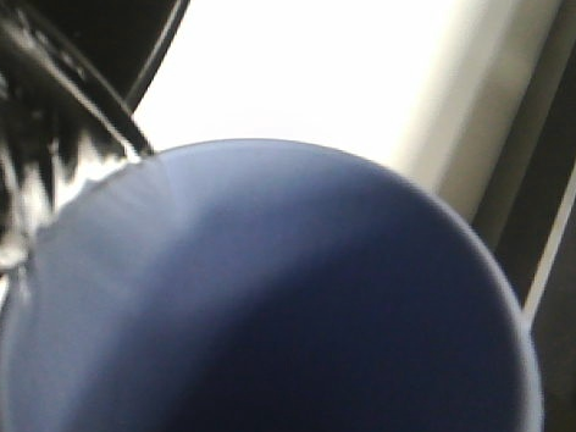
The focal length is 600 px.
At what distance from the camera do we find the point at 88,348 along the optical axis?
3.95 inches

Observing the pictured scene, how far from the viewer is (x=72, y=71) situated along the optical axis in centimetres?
13.1

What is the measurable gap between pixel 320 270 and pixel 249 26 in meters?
0.297

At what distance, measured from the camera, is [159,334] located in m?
0.120

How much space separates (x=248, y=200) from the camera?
12.0 cm

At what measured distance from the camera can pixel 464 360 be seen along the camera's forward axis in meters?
0.101

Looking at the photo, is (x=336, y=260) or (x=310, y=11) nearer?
(x=336, y=260)

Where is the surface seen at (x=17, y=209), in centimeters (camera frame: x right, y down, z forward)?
(-5.1, -0.1, 11.1)

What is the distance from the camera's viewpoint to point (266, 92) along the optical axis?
379 millimetres

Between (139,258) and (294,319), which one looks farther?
(294,319)

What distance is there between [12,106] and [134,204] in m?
0.033

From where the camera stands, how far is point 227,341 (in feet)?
0.447

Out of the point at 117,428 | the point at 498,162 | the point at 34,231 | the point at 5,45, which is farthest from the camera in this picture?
the point at 498,162

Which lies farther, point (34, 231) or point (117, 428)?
point (34, 231)

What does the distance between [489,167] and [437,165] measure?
1.28 inches

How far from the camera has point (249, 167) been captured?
118 mm

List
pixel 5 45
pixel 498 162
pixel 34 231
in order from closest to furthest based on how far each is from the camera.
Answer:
pixel 34 231 → pixel 5 45 → pixel 498 162

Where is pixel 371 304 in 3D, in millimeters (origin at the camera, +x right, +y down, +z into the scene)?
(17, 18, 123)

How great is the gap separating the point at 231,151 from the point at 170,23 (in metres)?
0.060

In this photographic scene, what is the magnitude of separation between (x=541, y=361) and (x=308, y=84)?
20.6 cm

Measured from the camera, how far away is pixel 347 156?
0.119 meters

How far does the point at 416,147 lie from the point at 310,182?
28.0 centimetres

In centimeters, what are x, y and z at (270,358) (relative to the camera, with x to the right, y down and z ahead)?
(-0.4, 3.3, 14.0)
